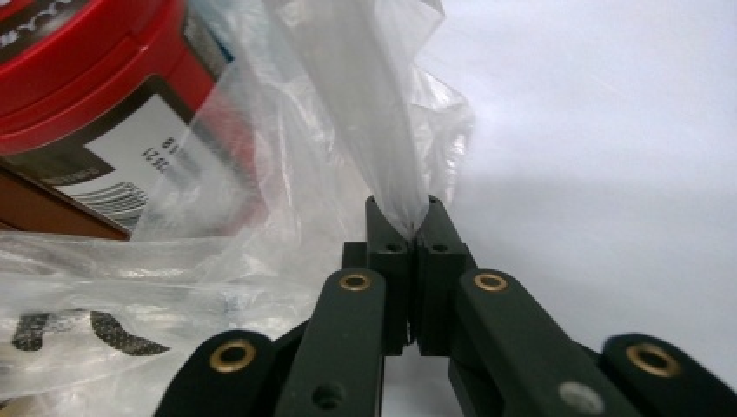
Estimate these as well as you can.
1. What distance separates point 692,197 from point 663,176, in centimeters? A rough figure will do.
1
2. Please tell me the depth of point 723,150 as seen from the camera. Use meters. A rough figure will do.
0.12
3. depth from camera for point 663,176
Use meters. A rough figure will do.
0.12
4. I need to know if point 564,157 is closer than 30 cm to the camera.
yep
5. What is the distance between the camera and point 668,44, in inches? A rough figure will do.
6
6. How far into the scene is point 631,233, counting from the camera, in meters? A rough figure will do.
0.11
